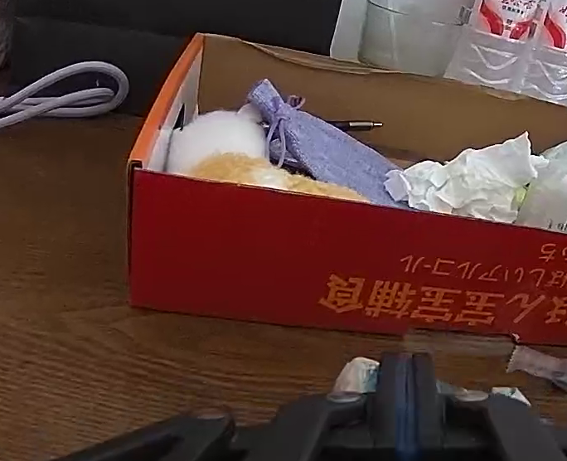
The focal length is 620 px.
By my estimate, point <136, 363> is 10 in from the camera.
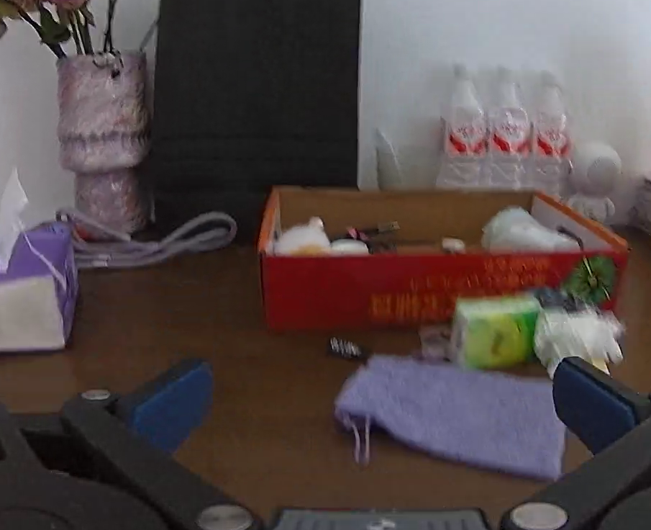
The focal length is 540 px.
By my estimate, point <42, 472> is 3 in from the camera.
